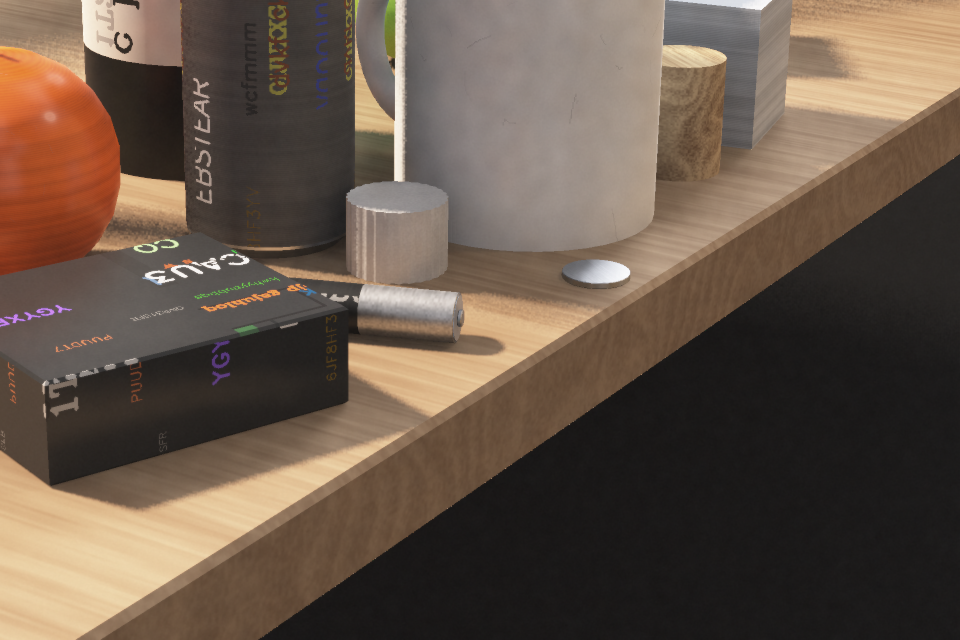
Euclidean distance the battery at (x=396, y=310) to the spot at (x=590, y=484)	765 mm
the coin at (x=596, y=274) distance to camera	682 mm
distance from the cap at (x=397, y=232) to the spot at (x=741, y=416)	667 mm
